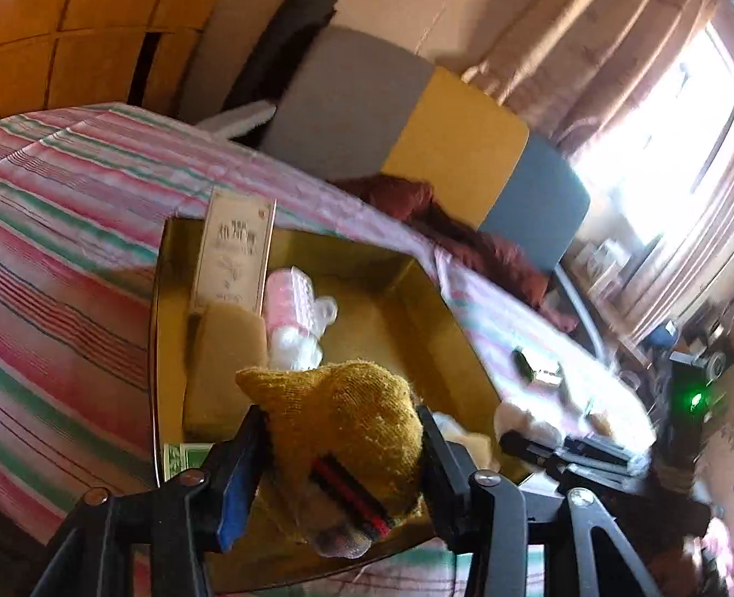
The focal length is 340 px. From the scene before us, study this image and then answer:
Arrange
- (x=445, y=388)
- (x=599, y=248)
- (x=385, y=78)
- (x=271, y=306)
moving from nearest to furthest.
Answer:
(x=271, y=306) < (x=445, y=388) < (x=385, y=78) < (x=599, y=248)

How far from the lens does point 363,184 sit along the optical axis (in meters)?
0.66

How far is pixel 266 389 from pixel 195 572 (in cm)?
6.8

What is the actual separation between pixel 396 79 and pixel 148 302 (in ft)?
3.18

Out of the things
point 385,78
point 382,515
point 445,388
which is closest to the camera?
point 382,515

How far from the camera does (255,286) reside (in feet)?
0.76

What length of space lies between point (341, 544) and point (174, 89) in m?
1.45

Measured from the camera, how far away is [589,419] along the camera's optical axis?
483 millimetres

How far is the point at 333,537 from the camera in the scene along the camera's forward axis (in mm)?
83

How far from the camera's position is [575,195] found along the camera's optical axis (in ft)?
3.42

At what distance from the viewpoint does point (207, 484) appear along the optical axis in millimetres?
67

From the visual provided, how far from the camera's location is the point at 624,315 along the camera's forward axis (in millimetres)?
1421

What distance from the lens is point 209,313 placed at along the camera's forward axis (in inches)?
7.56

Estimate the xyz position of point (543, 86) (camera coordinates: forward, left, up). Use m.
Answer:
(0.947, -0.668, 0.793)

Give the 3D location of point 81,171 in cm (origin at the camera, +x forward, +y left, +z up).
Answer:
(29.9, 36.4, 17.8)

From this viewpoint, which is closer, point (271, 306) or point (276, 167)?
point (271, 306)

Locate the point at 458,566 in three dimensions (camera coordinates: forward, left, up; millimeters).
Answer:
(193, -77, -204)

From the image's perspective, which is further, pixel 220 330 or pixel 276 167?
pixel 276 167

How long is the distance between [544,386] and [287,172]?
533mm

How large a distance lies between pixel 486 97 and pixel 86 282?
1129 millimetres

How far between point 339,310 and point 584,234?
5.114 ft

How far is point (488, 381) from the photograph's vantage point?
11.56 inches

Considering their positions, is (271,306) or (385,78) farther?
(385,78)
